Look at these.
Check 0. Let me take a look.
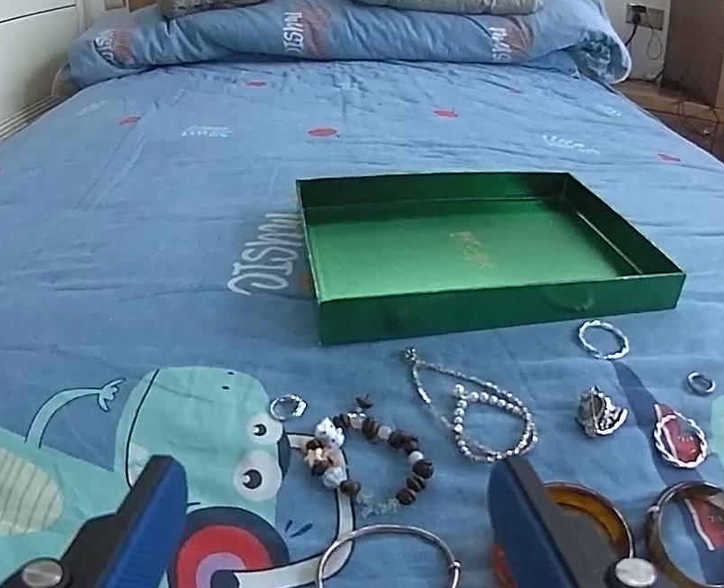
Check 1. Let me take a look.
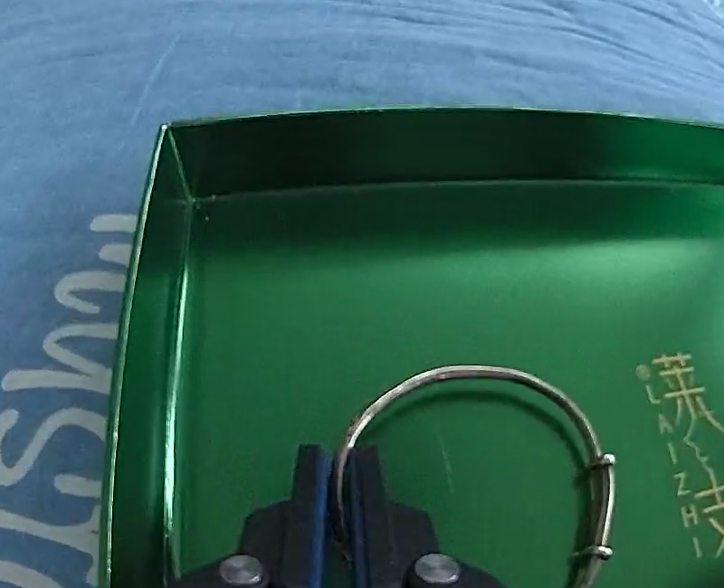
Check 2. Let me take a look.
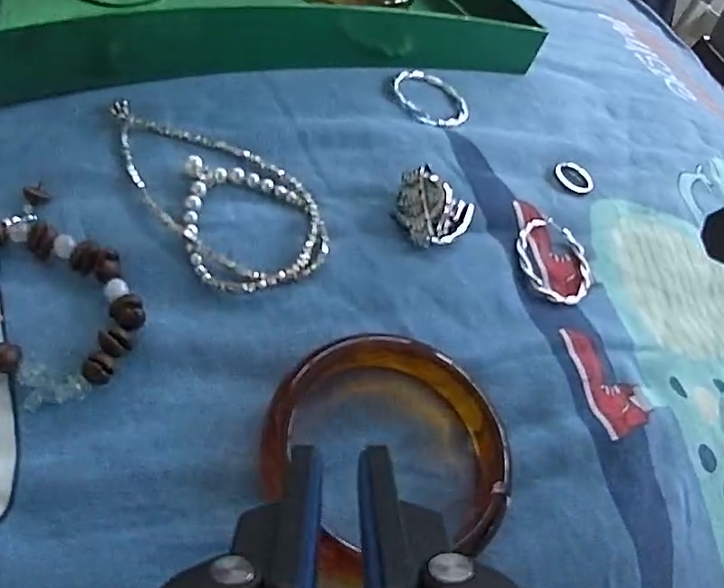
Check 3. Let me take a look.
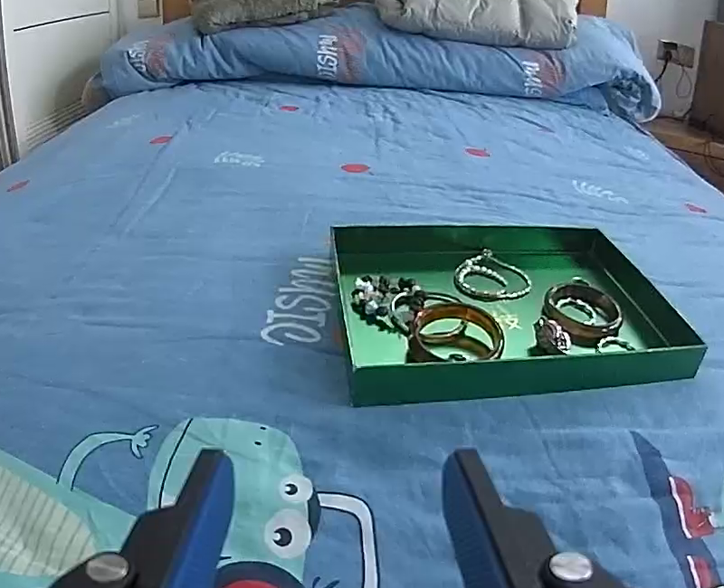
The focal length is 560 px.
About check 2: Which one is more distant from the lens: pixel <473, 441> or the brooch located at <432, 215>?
the brooch located at <432, 215>
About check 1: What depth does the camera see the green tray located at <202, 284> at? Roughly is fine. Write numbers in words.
six inches
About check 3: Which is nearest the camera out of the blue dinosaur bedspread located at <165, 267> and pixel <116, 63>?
the blue dinosaur bedspread located at <165, 267>
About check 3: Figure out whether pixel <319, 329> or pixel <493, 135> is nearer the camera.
pixel <319, 329>
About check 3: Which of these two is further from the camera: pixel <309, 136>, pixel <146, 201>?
pixel <309, 136>
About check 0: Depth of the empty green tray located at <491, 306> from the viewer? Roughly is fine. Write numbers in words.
fifteen inches
